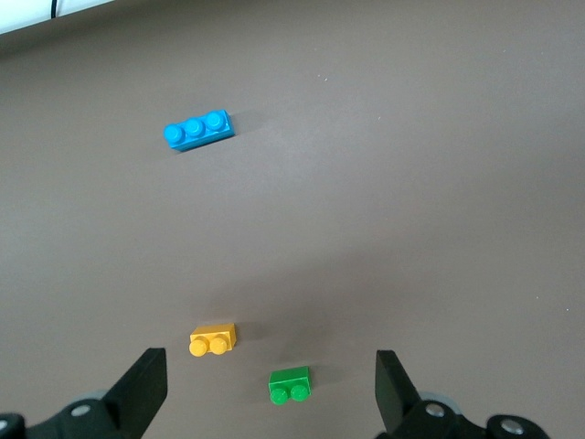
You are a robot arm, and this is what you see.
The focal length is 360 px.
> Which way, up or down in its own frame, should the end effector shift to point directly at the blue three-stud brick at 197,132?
up
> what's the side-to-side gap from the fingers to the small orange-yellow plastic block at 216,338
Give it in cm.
10.9 centimeters to the left
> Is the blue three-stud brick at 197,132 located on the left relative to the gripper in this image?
yes
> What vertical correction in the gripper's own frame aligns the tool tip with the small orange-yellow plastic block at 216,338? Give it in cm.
14.3 centimeters down
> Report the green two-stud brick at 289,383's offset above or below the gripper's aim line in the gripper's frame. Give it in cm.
21.9 centimeters down
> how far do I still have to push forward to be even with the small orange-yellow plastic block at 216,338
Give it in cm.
35.6 centimeters
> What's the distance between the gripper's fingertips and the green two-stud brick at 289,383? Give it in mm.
425 millimeters
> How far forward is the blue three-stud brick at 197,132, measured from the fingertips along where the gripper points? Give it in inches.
14.5 inches
